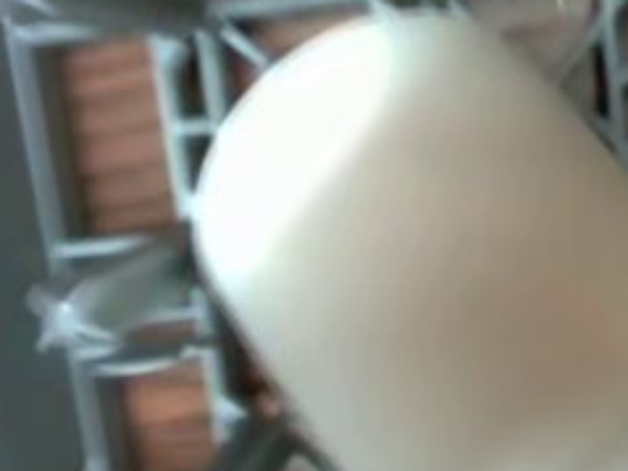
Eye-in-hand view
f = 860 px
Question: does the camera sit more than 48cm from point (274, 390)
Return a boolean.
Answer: False

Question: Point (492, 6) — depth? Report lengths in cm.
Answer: 20cm.

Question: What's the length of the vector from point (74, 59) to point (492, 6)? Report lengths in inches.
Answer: 4in.

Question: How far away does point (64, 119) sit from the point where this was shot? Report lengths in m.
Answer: 0.23m.

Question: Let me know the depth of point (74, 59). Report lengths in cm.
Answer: 23cm.

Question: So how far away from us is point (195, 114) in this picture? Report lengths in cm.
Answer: 21cm.

